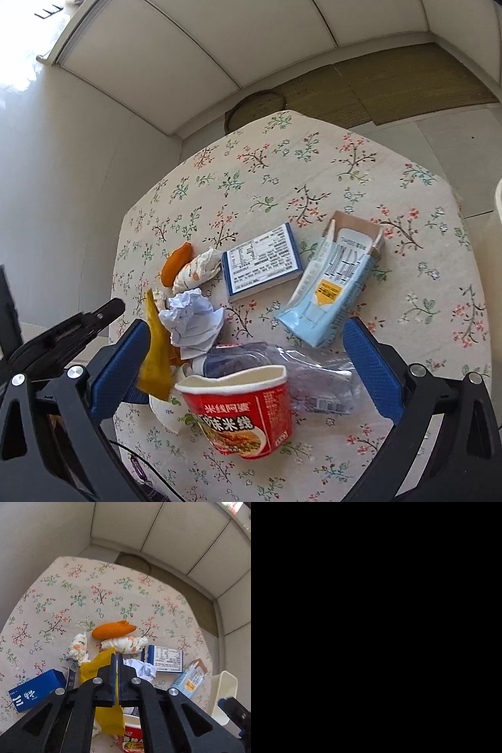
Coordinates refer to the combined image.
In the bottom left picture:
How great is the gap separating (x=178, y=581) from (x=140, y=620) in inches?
30.96

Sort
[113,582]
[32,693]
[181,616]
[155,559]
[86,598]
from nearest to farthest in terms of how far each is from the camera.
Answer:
[32,693], [86,598], [113,582], [181,616], [155,559]

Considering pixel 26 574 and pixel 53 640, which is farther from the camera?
pixel 26 574

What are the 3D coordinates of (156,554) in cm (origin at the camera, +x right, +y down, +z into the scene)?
(23.4, -52.6, 72.2)

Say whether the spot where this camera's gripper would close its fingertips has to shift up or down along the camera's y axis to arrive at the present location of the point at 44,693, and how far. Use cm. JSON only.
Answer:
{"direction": "down", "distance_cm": 6.1}

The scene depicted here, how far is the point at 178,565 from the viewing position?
747 millimetres

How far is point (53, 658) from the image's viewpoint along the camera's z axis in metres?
0.195

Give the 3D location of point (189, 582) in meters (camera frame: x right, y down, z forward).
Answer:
(0.551, -0.380, 0.861)

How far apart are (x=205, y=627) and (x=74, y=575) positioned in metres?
0.901

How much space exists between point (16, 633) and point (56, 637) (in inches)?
4.16

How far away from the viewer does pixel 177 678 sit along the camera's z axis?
24.7 centimetres

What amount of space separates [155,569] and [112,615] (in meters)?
0.745

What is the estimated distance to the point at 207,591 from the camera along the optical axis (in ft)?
2.807

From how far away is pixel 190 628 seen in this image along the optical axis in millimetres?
330

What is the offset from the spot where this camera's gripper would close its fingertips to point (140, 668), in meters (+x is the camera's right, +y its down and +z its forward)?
(0.033, 0.029, 0.052)

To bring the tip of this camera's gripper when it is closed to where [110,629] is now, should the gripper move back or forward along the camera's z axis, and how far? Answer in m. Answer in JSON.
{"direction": "forward", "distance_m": 0.093}

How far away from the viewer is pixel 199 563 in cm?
65.6

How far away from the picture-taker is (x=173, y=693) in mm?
64

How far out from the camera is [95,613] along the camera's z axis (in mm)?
249

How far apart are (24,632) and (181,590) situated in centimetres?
95.2

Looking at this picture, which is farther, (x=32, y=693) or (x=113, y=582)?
(x=113, y=582)

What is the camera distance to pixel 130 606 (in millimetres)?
280

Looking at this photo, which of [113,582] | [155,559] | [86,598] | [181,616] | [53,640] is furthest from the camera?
[155,559]

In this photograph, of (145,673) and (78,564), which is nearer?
(145,673)

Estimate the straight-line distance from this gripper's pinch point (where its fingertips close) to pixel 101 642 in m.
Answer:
0.113

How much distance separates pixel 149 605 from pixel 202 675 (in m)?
0.235

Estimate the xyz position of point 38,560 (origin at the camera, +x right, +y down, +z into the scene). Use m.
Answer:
(-0.363, -0.288, 0.347)
